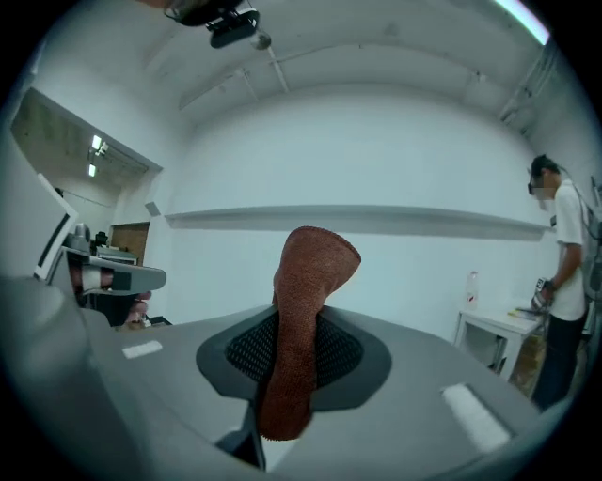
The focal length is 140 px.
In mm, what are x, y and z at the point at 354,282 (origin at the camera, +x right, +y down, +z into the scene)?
(361, 303, 887)

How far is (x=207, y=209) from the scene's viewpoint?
1142 millimetres

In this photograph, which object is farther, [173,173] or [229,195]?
[173,173]

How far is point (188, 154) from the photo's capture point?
1489mm

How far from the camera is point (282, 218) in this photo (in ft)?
3.572

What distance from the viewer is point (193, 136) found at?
1.585 meters

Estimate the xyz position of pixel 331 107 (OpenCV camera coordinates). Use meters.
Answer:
(0.296, -1.211, 1.038)

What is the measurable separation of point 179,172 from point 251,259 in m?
1.657

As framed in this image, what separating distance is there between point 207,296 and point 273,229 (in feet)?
3.002

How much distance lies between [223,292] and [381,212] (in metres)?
1.411

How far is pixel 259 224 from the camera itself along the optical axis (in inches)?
44.58

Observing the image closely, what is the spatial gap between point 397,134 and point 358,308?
134.0 centimetres

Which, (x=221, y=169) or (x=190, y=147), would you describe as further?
(x=190, y=147)

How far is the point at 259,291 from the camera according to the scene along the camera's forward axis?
103.1cm

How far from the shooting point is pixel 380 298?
0.824 metres

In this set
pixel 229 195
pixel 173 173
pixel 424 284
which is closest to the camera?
pixel 424 284

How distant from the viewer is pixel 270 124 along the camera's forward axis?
116.7 centimetres
